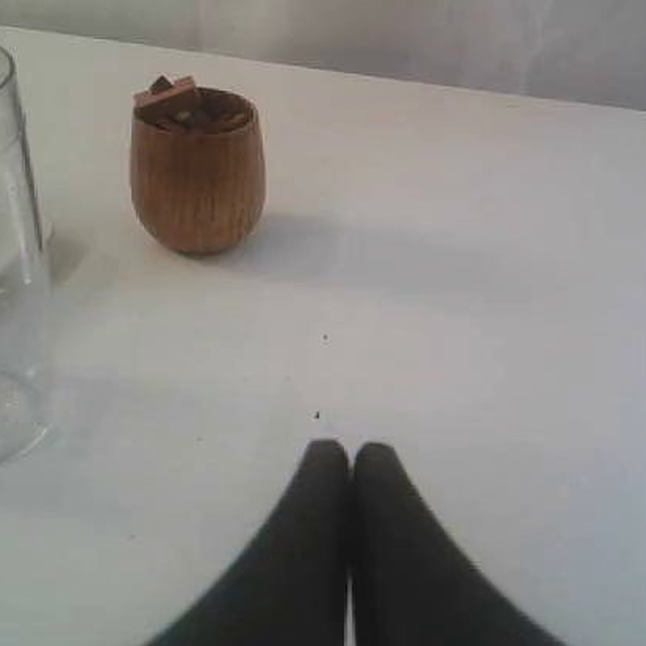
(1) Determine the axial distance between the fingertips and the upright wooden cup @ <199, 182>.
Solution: Approx. 30.4 cm.
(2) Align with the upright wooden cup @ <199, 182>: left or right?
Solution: Left.
